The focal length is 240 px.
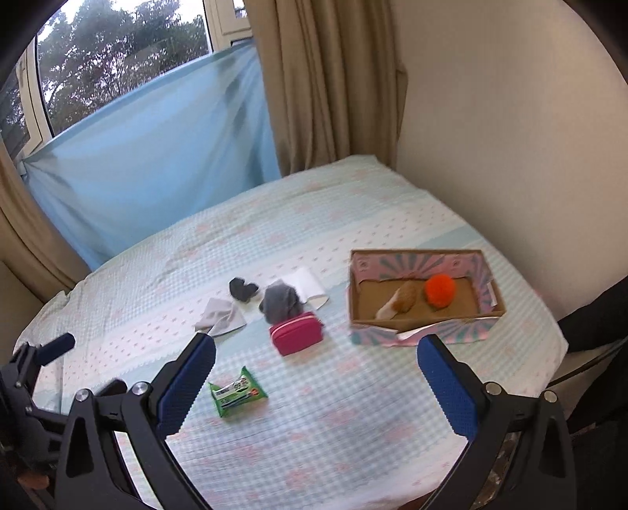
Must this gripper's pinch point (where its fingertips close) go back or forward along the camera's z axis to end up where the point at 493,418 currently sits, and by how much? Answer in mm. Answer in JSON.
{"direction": "back", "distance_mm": 81}

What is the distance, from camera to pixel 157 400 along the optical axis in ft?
0.198

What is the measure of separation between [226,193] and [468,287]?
41.86 inches

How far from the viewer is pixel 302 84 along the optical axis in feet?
2.208

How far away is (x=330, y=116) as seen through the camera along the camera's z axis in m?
0.861

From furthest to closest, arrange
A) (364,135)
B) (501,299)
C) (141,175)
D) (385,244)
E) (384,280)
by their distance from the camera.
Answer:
(364,135) > (141,175) > (385,244) > (384,280) > (501,299)

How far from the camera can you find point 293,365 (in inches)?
18.31

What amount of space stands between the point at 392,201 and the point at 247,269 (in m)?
0.518

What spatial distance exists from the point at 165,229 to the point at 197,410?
0.682m

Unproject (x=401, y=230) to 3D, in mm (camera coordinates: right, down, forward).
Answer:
(258, -110, 664)

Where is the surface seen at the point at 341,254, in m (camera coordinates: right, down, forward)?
(0.075, -0.037, 0.638)

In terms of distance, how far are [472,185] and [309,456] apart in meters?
0.942

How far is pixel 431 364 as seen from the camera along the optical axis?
93mm

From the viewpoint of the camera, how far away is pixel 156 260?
28.23 inches

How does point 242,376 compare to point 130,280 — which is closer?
point 242,376

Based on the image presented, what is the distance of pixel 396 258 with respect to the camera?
50.2 centimetres

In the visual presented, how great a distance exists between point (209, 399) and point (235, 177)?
955 mm

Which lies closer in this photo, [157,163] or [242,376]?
[242,376]

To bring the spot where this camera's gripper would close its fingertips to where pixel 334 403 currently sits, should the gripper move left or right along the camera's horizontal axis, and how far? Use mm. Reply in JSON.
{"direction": "right", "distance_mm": 40}

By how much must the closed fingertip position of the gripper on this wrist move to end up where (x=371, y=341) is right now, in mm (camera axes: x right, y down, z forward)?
(114, 109, 323)

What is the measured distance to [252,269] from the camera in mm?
647

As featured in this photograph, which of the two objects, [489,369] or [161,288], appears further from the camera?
[161,288]

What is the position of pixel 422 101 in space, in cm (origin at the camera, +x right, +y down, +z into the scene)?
(43.3, -65.4, 70.8)

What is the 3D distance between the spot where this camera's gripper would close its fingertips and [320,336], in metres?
0.368

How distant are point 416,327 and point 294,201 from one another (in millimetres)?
576

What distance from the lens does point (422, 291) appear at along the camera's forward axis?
1.713 ft

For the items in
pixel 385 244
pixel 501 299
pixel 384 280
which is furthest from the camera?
pixel 385 244
